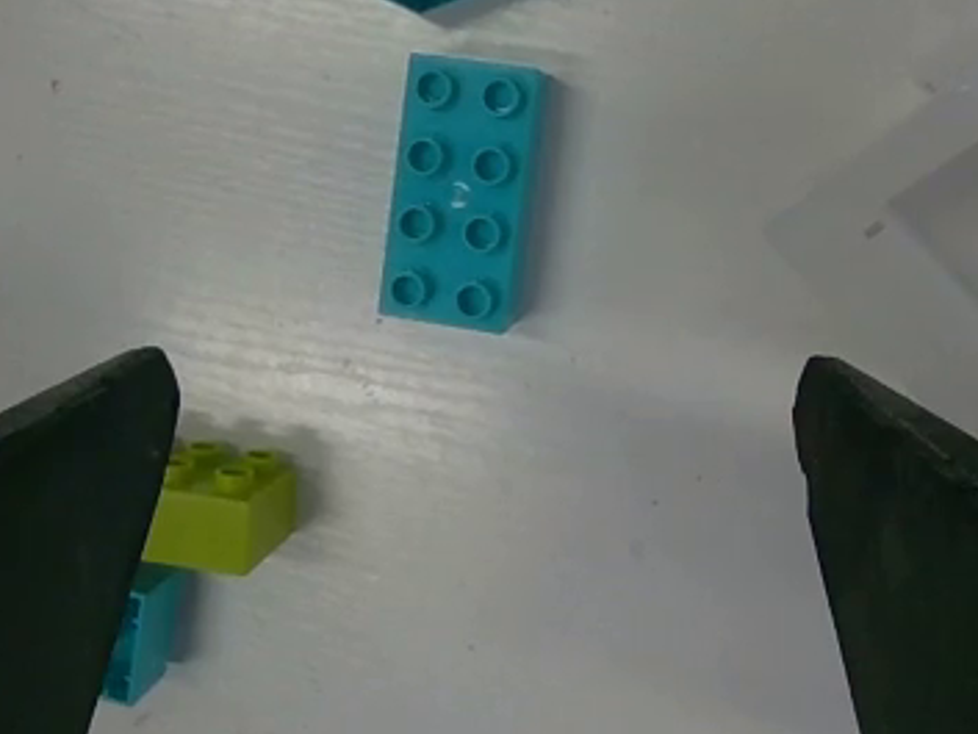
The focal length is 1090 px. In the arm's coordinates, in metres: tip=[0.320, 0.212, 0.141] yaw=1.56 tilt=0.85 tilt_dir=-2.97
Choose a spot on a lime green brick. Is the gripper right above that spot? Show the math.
Lime green brick: pixel (228, 508)
Going straight down, the gripper lands at: (601, 298)
Offset right in the picture ≈ -0.086 m
Offset up in the picture ≈ -0.050 m
Picture right, in the arm's axes = (cos(yaw), sin(yaw)) = (cos(1.56), sin(1.56)) = (0.011, 1.000)
Picture up, in the arm's axes = (-sin(yaw), cos(yaw)) = (-1.000, 0.011)
Move = offset right · picture right + offset up · picture up = -0.086 · (0.011, 1.000) + (-0.050) · (-1.000, 0.011) = (0.049, -0.087) m
Goal = tip + move = (0.320, 0.212) + (0.049, -0.087) = (0.369, 0.125) m
Length of the move = √(0.049² + (-0.087)²) = 0.100 m
Lined up (within 0.02 m)? 0.100 ≥ 0.02, so no
